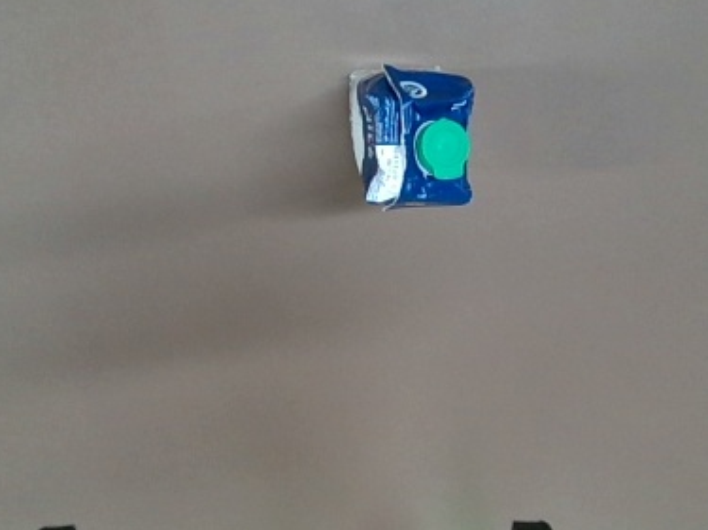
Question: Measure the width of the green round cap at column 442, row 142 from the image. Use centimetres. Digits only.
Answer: 3.2

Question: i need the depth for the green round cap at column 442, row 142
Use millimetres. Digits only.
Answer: 427

